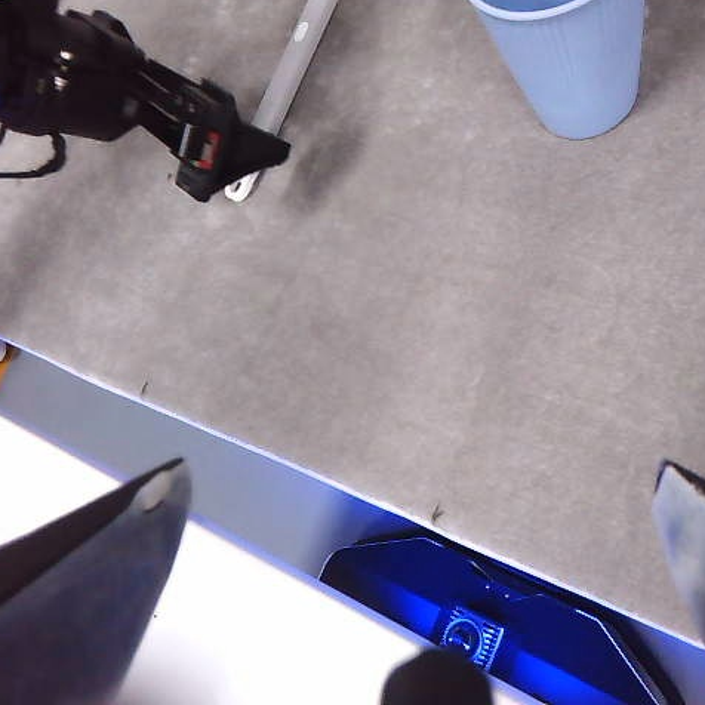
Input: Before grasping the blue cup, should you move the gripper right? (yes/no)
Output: Yes.
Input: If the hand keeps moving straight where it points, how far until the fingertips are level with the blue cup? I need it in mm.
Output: 196mm.
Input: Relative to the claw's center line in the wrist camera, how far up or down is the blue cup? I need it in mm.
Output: Up 89mm.
